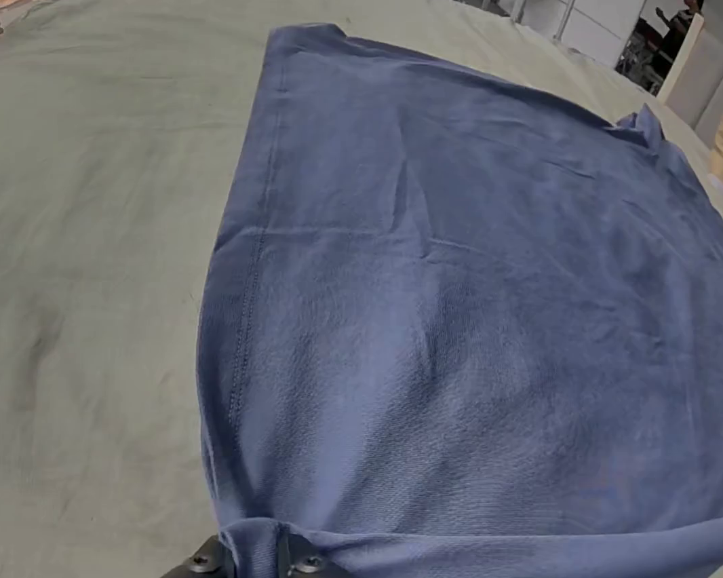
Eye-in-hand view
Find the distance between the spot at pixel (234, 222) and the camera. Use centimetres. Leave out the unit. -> 18.4
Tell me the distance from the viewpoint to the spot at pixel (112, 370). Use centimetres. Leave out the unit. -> 13.4
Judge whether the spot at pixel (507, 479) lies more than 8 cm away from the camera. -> Yep
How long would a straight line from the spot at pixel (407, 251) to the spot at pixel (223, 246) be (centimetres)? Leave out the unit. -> 9.1
